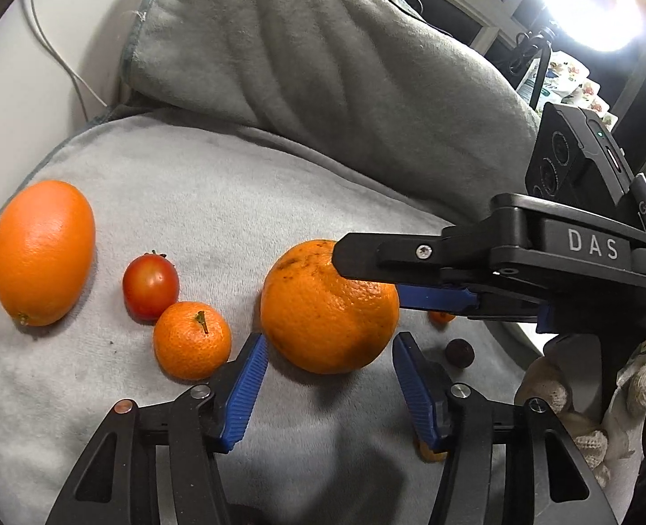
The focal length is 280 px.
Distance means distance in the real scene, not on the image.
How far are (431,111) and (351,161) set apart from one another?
0.11 meters

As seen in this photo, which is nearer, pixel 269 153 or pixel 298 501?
pixel 298 501

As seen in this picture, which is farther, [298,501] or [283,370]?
[283,370]

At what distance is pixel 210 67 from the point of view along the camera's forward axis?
20.4 centimetres

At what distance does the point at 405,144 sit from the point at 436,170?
1.94 inches

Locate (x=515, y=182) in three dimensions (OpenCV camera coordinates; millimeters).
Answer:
(241, -102, 275)

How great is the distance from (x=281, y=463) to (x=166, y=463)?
0.05 m

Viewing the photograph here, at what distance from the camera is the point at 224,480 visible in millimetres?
85

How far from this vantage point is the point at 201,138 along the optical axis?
0.762 ft

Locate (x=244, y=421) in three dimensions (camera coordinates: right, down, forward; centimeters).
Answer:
(-2.6, 5.1, 7.5)

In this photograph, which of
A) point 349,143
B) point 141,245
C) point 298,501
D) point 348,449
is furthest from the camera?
point 349,143

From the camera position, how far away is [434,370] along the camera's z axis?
8.5 centimetres

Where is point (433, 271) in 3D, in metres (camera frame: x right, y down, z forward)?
(0.036, 0.003, 0.084)

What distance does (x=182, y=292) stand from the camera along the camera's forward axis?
13.8 centimetres

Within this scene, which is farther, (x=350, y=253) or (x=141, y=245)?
(x=141, y=245)

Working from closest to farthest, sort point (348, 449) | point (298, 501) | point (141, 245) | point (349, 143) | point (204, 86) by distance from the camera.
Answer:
point (298, 501)
point (348, 449)
point (141, 245)
point (204, 86)
point (349, 143)

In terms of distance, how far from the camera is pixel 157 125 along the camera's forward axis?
217 mm

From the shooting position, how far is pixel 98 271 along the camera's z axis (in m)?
0.12

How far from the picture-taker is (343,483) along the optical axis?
10.2 centimetres

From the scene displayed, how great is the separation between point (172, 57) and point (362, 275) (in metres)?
0.26

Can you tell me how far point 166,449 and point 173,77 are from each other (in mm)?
285

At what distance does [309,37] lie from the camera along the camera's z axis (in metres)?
0.19

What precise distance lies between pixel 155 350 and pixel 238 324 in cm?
5.0
